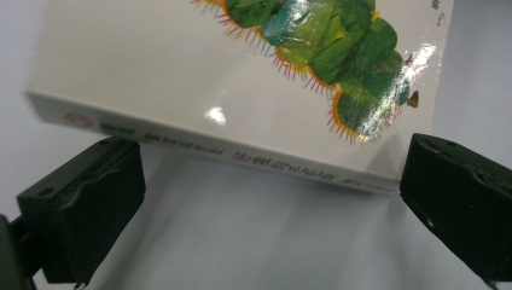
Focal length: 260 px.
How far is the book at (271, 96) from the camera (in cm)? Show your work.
Real size ≈ 11.8 cm
Endpoints: (29, 96), (434, 96)
Size in the image = 434 - 29 = 405 px
Depth = focal length · real size / size in the image = 260 · 11.8 / 405 = 7.6 cm
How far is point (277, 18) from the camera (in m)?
0.08
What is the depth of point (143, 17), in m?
0.07
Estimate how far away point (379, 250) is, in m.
0.10
